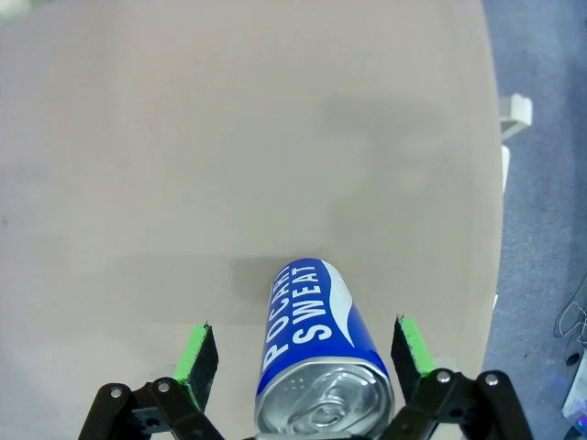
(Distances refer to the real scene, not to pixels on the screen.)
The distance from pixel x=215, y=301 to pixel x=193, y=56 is 219 mm.
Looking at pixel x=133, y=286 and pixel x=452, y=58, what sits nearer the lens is pixel x=452, y=58.
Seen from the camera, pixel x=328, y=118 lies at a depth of 253 mm.
